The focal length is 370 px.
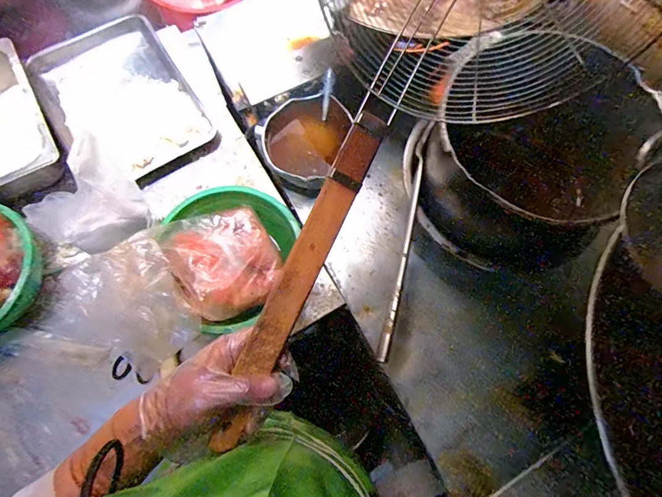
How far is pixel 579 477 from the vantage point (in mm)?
520

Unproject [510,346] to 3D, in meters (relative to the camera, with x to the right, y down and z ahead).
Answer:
(0.304, 0.165, 0.631)

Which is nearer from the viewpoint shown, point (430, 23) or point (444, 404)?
point (430, 23)

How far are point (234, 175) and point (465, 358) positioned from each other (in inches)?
23.24

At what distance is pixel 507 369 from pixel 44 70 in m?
1.144

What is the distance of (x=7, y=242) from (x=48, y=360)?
22.5 centimetres

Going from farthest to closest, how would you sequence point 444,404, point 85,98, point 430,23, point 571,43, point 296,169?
point 85,98
point 296,169
point 444,404
point 430,23
point 571,43

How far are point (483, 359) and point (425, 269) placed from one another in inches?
7.24

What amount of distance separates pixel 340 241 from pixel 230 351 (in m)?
0.403

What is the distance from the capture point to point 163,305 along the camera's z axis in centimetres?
56.3

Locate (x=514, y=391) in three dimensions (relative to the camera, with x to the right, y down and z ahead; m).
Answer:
(0.304, 0.236, 0.618)

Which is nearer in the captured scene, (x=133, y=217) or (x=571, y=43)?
(x=571, y=43)

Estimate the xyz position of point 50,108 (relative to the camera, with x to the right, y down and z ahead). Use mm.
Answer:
(-619, -308, 824)

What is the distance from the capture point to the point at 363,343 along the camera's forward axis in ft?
2.290

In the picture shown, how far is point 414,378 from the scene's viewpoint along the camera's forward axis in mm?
683

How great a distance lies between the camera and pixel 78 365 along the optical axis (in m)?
0.665

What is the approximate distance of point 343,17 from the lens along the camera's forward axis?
1.956 ft

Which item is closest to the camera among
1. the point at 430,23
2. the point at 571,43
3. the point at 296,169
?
the point at 571,43

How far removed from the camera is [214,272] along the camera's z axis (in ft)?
2.038

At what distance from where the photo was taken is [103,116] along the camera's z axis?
86.9 centimetres

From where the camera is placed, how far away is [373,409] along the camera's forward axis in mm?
685

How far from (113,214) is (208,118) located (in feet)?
0.946
